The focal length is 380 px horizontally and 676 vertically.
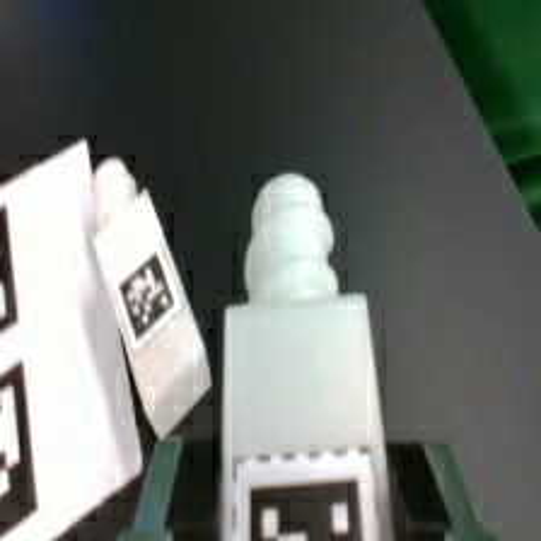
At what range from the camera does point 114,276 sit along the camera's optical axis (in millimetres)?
186

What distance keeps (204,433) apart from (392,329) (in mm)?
110

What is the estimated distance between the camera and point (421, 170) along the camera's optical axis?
0.249 metres

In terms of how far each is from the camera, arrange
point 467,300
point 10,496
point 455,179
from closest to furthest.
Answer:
1. point 10,496
2. point 467,300
3. point 455,179

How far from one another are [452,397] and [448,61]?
5.59 inches

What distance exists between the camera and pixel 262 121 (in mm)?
254

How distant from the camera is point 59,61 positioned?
0.259 metres

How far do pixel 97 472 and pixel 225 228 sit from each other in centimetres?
10.0

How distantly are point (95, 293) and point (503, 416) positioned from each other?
228 mm

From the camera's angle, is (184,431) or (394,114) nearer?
(184,431)

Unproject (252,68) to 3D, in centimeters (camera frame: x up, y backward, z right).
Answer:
(7.7, -26.5, -1.5)

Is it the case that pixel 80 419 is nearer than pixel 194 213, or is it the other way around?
pixel 80 419

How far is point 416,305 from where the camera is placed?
22.3 centimetres

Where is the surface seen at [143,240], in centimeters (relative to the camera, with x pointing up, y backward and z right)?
(0.7, -19.0, -6.5)

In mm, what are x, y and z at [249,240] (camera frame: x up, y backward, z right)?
(9, -229, -15)

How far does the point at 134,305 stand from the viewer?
0.603 feet

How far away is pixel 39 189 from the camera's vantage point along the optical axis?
231mm

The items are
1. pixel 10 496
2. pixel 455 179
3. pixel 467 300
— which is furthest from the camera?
pixel 455 179

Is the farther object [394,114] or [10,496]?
[394,114]

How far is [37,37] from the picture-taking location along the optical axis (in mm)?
264

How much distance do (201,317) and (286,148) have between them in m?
0.084

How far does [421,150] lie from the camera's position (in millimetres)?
253

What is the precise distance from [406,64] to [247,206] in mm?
132
